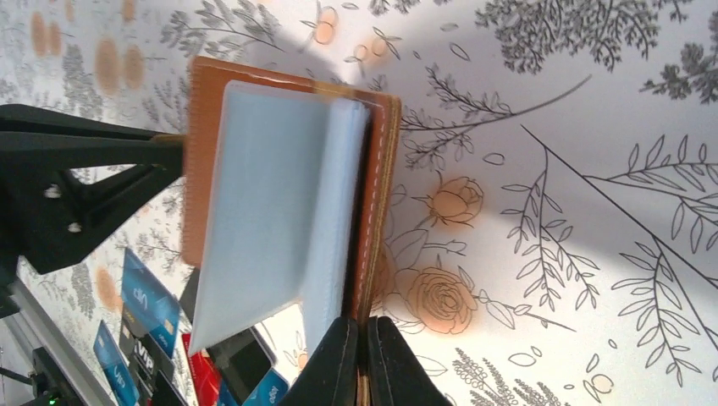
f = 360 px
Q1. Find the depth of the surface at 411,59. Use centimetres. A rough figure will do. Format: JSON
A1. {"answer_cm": 14}

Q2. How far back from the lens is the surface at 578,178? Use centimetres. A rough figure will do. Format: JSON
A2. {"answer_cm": 11}

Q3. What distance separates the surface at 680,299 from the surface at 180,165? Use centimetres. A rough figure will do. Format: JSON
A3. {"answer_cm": 22}

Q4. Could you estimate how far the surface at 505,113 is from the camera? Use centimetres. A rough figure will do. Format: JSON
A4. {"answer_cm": 12}

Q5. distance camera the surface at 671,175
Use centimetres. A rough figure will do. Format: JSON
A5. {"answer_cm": 10}

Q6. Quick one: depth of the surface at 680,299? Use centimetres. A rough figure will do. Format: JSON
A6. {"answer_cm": 10}

